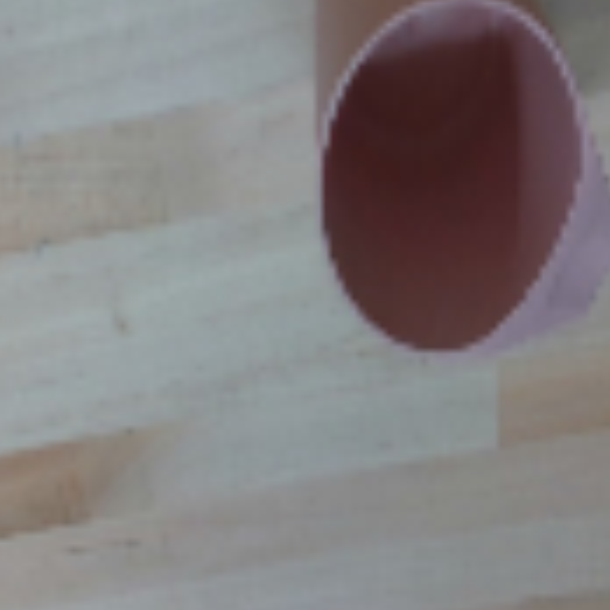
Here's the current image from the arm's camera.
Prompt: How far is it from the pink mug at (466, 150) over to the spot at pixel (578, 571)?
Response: 18.8 centimeters

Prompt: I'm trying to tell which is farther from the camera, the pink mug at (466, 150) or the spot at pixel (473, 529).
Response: the spot at pixel (473, 529)

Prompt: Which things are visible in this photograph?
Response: A pink cup-like container and a pale wooden surface are visible.

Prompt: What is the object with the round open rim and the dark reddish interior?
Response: It appears to be a cup or mug.

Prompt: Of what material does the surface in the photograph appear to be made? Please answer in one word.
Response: Wood

